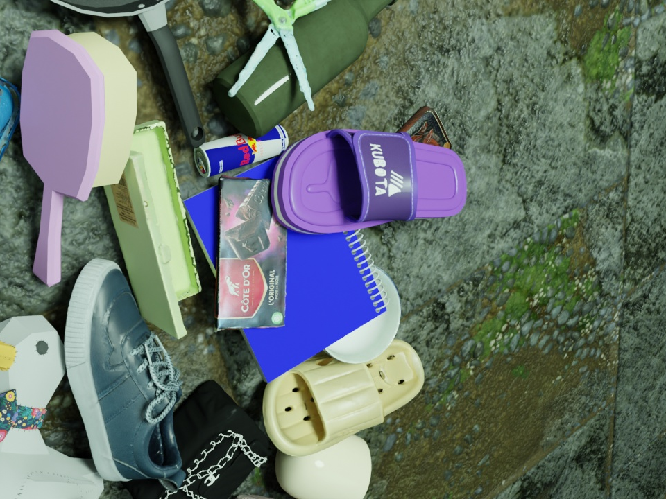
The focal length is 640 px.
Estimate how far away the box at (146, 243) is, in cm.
60.1
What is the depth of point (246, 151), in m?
0.619
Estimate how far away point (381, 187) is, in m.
0.626
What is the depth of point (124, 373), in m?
0.559
